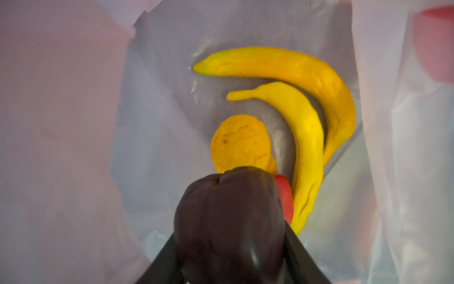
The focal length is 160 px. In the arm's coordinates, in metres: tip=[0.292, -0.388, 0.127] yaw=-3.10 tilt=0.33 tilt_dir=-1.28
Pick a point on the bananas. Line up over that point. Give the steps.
Bananas: pixel (307, 137)
Spot straight below the gripper: (234, 169)
Offset right in the image ≈ 0.074 m
Offset up in the image ≈ 0.043 m
Image right, in the arm's axes = (cos(yaw), sin(yaw)) = (cos(-3.10), sin(-3.10)) = (-0.999, -0.042)
Image up, in the arm's axes = (-sin(yaw), cos(yaw)) = (0.042, -0.999)
Move = offset right × image right + offset up × image up = 0.074 × (-0.999, -0.042) + 0.043 × (0.042, -0.999) = (-0.072, -0.046) m
New position = tip + move = (0.292, -0.388) + (-0.072, -0.046) = (0.220, -0.434) m
Distance to move = √((-0.072)² + (-0.046)²) = 0.085 m
Lined up before moving (within 0.02 m)? 0.085 ≥ 0.02, so no
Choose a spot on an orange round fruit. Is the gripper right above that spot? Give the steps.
Orange round fruit: pixel (239, 142)
Spot straight below the gripper: (234, 169)
Offset right in the image ≈ 0.006 m
Offset up in the image ≈ 0.042 m
Image right, in the arm's axes = (cos(yaw), sin(yaw)) = (cos(-3.10), sin(-3.10)) = (-0.999, -0.042)
Image up, in the arm's axes = (-sin(yaw), cos(yaw)) = (0.042, -0.999)
Move = offset right × image right + offset up × image up = 0.006 × (-0.999, -0.042) + 0.042 × (0.042, -0.999) = (-0.004, -0.042) m
New position = tip + move = (0.292, -0.388) + (-0.004, -0.042) = (0.288, -0.430) m
Distance to move = √((-0.004)² + (-0.042)²) = 0.042 m
Lined up (within 0.02 m)? 0.042 ≥ 0.02, so no
